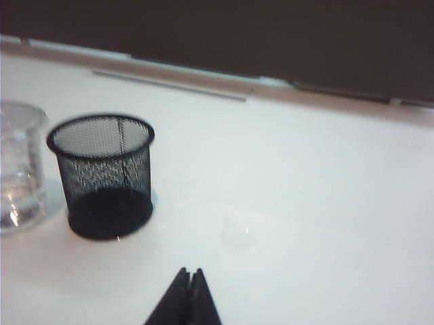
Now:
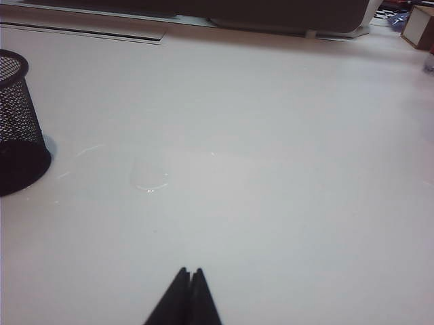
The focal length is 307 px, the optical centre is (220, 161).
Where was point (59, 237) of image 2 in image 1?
[158, 287]
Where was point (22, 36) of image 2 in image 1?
[131, 90]
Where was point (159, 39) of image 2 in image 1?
[245, 99]
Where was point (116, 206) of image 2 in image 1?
[208, 263]
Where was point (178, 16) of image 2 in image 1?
[261, 77]
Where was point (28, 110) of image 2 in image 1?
[147, 168]
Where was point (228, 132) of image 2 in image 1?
[311, 200]
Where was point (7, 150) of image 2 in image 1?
[126, 200]
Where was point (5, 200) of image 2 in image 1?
[115, 243]
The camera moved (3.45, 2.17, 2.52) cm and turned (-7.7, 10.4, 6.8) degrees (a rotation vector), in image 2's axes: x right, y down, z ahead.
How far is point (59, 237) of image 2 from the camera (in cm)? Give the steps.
In image 1: (158, 287)
Lens distortion: small
With the camera's turn undone = (158, 287) rotated by (7.7, -10.4, -6.8) degrees = (115, 256)
Disparity in x = 115 − 59 = 56 px
Pixels from centre = 115 − 220 = -105 px
Depth = (focal length × move right − pixels from centre × move ahead) ÷ disparity = (307 × 3.45 − (-105) × 2.52) ÷ 56 = (1059.15 − (-264.6)) ÷ 56 = 1323.75 ÷ 56 = 23.6 cm
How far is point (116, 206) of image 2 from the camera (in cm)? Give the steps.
In image 1: (208, 263)
Lens distortion: small
With the camera's turn undone = (208, 263) rotated by (7.7, -10.4, -6.8) degrees = (162, 224)
Disparity in x = 162 − 116 = 46 px
Pixels from centre = 162 − 220 = -58 px
Depth = (focal length × move right − pixels from centre × move ahead) ÷ disparity = (307 × 3.45 − (-58) × 2.52) ÷ 46 = (1059.15 − (-146.16)) ÷ 46 = 1205.31 ÷ 46 = 26.2 cm
